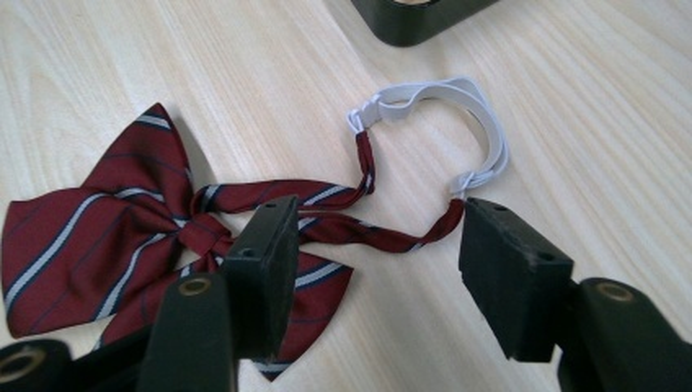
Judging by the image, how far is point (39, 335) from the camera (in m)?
0.15

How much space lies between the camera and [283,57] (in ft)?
0.59

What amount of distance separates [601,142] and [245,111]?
0.17m

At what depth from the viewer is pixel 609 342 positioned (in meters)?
0.05

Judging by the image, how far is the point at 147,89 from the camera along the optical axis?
17.7 centimetres

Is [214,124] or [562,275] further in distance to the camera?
[214,124]

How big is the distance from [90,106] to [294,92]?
10.2cm

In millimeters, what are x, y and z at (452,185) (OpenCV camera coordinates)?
(51, -5, 168)

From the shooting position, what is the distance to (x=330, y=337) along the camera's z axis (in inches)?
6.11

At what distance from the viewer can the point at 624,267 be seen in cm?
16.0

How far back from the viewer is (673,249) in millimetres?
162

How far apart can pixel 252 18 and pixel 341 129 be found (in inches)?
3.03

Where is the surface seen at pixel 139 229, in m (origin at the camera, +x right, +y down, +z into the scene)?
(-0.090, 0.015, 0.154)

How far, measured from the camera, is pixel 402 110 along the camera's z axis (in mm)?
168

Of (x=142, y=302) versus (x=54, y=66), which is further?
(x=54, y=66)

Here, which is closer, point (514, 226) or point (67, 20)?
point (514, 226)

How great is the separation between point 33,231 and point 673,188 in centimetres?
29.1

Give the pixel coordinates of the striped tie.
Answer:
[154, 237]
